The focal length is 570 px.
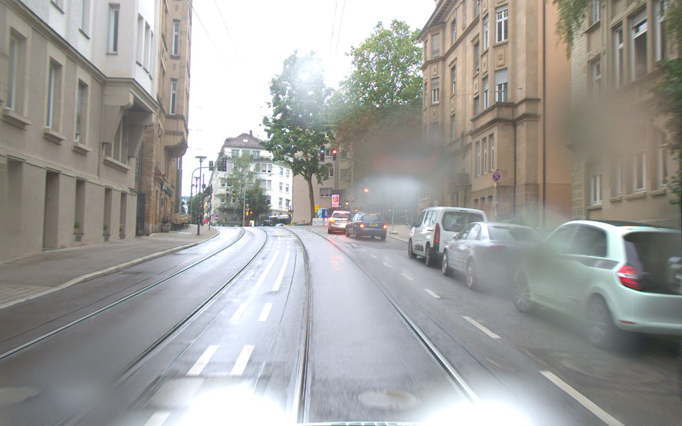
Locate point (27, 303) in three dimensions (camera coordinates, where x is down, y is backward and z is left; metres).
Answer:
(1.41, -9.02, 5.01)

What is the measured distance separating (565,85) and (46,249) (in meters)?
24.4

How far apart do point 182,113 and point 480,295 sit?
92.8 ft

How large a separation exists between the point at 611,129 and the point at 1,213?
1812 cm

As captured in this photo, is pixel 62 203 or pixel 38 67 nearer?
pixel 38 67

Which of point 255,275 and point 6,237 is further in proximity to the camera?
point 6,237

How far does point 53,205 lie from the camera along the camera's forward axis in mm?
17363

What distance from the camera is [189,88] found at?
39.2 m

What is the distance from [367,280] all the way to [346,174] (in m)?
66.1

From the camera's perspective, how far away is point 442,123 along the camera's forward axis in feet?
143

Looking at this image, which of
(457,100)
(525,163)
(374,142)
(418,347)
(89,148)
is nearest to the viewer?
(418,347)

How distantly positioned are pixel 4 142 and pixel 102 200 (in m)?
7.19

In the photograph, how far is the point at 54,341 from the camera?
21.6ft

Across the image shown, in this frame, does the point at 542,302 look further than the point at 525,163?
No

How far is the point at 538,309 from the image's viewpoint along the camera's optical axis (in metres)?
9.37

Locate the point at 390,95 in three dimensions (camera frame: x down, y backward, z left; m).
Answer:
(-13.41, -70.88, -5.46)

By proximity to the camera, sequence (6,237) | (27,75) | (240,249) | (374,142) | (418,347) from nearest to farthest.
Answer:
1. (418,347)
2. (6,237)
3. (27,75)
4. (240,249)
5. (374,142)

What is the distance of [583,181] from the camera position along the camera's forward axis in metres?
23.0

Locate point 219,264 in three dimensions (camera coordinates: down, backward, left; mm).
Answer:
(1422, -15485, 3439)

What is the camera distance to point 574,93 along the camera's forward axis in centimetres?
2394

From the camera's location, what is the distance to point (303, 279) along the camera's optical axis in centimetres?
1258

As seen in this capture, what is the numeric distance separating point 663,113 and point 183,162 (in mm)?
39770

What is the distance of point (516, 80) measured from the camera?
3014 cm
